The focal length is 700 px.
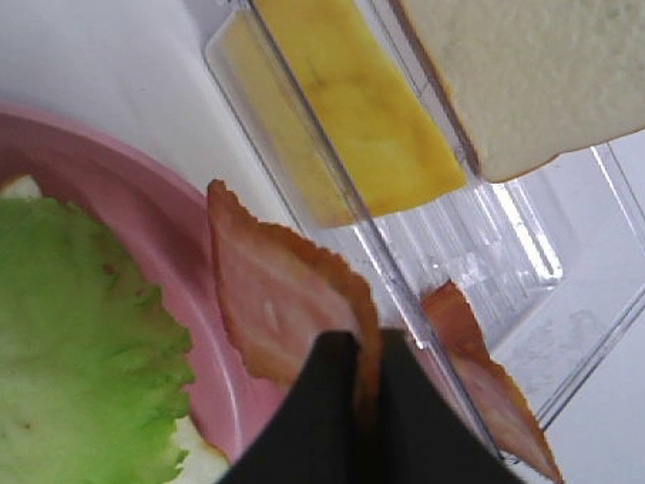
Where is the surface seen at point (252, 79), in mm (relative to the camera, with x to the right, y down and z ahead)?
(-24, -55, 237)

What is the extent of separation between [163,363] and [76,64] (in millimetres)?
104

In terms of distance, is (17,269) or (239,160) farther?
(239,160)

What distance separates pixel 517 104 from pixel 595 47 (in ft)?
0.14

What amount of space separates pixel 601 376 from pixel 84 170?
0.27 metres

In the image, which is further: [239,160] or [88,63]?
[239,160]

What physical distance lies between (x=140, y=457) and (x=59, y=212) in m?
0.07

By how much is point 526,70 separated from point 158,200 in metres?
0.16

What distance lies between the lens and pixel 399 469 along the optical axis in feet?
0.26

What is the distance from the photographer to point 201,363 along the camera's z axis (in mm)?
233

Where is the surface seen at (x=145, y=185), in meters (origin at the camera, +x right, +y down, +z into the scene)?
(-0.054, -0.017, 0.217)

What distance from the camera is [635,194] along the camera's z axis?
39.2 cm

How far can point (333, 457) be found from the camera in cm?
8.1

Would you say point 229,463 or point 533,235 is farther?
point 533,235

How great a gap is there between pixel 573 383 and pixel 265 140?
0.15 meters

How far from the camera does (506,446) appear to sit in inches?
9.37

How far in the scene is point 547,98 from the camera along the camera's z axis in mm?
280

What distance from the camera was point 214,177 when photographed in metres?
0.26

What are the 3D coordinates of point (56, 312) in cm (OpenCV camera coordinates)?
(-7.2, 1.9, 19.7)

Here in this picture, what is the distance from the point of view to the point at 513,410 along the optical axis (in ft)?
0.70

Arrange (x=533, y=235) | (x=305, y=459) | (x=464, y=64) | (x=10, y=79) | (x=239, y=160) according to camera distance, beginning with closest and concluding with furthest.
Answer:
(x=305, y=459) < (x=10, y=79) < (x=239, y=160) < (x=464, y=64) < (x=533, y=235)

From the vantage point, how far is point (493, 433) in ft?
0.79

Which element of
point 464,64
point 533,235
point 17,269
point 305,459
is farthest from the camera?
point 533,235
